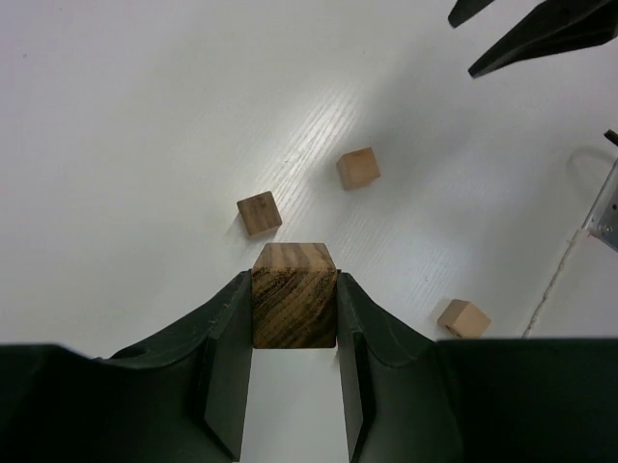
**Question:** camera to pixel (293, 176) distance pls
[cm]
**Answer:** ~37.1 centimeters.

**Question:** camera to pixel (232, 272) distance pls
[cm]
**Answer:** ~35.5 centimeters.

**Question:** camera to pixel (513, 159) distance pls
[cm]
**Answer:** ~41.1 centimeters.

